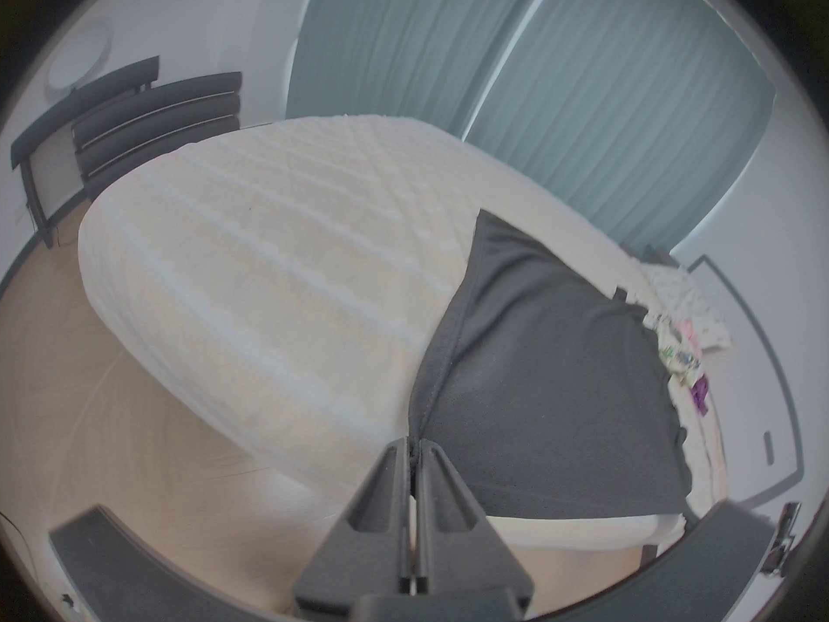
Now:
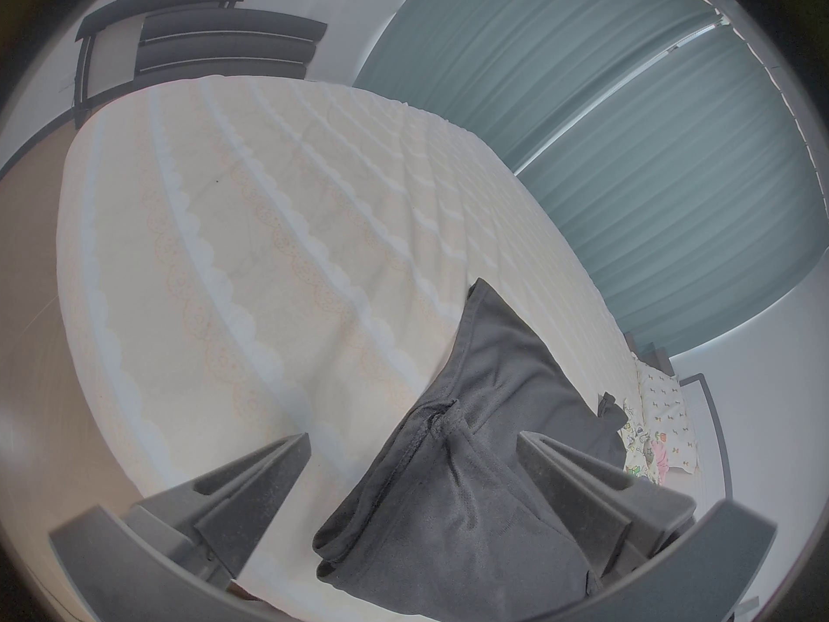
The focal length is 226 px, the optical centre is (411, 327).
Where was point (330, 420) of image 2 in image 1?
[395, 318]
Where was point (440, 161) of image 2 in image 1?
[395, 150]
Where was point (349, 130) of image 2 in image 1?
[317, 151]
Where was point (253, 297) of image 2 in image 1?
[315, 263]
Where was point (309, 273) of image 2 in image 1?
[344, 242]
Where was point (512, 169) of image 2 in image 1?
[458, 135]
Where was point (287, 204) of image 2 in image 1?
[308, 209]
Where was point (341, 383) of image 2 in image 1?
[394, 296]
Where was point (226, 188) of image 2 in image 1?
[259, 211]
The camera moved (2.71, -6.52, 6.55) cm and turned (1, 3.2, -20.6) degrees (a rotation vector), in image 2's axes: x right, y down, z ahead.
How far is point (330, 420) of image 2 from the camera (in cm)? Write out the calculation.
In image 1: (395, 318)
Lens distortion: small
With the camera's turn undone = (395, 318) rotated by (-1, -3.2, 20.6) degrees = (386, 315)
Shift in y = 315 − 420 = -105 px
Pixels from centre = 315 − 327 = -12 px
Depth = (focal length × move down − pixels from centre × move ahead) ÷ shift = (226 × (-6.52) − (-12) × 6.55) ÷ (-105) = (-1473.52 − (-78.6)) ÷ (-105) = -1394.92 ÷ (-105) = 13.3 cm
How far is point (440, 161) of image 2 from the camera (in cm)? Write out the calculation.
In image 1: (395, 150)
Lens distortion: too large to triangulate
Estimated depth ≈ 41.0 cm
